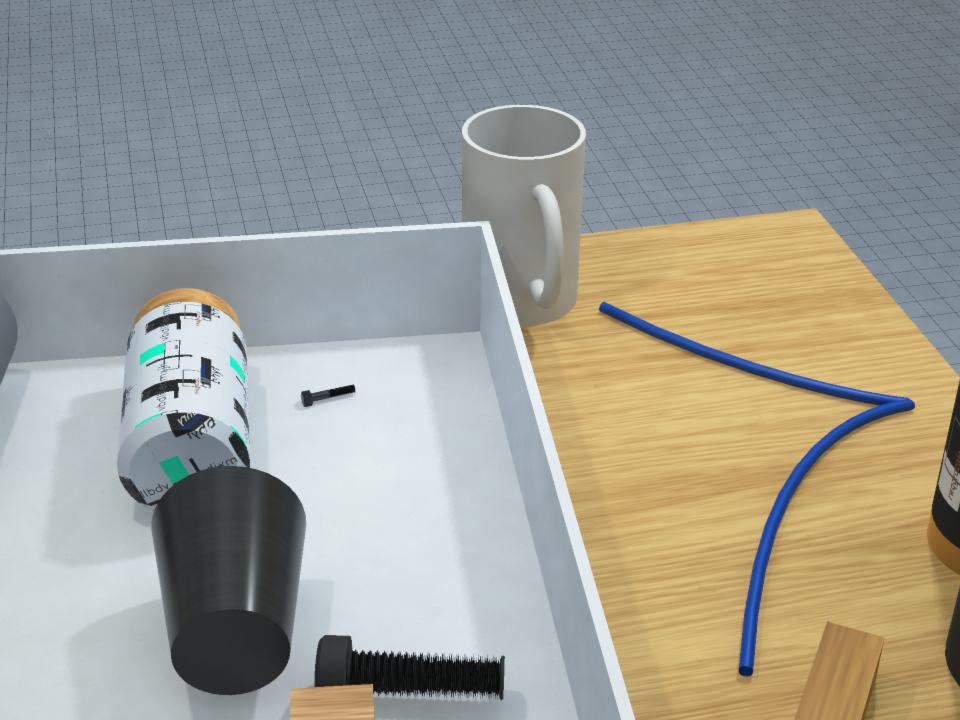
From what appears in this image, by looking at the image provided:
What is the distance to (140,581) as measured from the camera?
0.757 metres

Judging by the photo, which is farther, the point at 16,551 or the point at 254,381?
the point at 254,381

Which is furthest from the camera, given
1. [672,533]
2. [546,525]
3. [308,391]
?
[308,391]

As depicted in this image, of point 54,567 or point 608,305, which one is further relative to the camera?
point 608,305

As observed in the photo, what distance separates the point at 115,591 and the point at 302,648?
0.327 feet

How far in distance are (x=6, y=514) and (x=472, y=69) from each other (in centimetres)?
211.6

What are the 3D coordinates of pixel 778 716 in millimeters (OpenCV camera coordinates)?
(131, 157, 693)

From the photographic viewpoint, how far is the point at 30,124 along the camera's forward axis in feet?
8.572

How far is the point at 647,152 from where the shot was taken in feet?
8.367

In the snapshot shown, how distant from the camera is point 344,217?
93.01 inches

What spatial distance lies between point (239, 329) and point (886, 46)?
231.2cm

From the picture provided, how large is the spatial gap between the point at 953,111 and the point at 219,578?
2281 millimetres

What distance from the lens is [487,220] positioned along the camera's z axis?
0.918m

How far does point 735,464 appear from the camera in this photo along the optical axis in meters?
0.842

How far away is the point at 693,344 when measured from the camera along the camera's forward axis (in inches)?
36.44

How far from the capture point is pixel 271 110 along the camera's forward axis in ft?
8.747

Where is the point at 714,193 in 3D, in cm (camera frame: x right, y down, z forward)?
(36.2, -25.7, 243.7)
